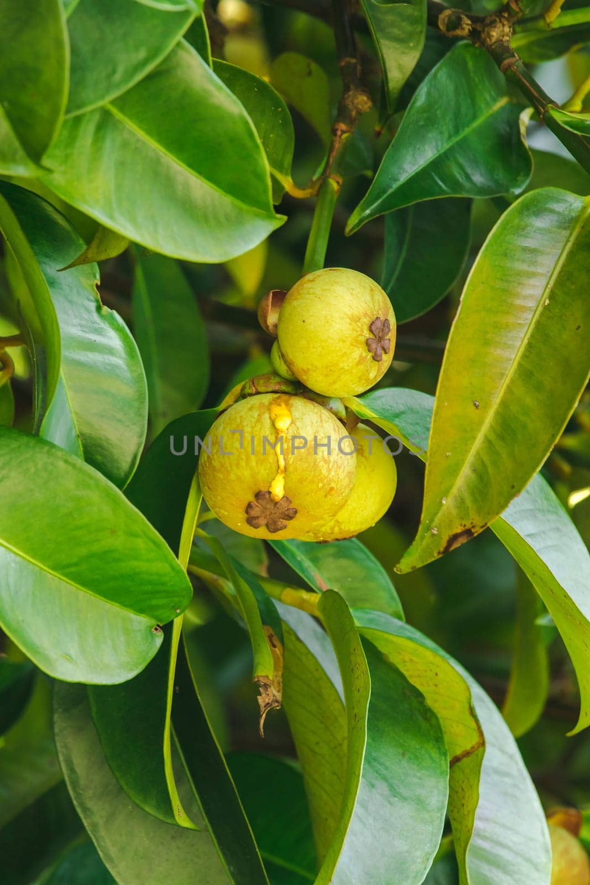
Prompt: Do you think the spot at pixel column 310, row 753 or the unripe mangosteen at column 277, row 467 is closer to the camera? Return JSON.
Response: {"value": "unripe mangosteen at column 277, row 467"}

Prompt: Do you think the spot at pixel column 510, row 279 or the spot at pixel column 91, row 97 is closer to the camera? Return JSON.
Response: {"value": "spot at pixel column 91, row 97"}

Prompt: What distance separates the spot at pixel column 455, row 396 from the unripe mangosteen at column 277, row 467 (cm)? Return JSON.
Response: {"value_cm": 6}

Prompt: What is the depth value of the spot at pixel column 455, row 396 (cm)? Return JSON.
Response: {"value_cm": 40}

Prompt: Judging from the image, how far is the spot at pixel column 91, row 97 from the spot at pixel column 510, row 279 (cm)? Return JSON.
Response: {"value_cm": 15}

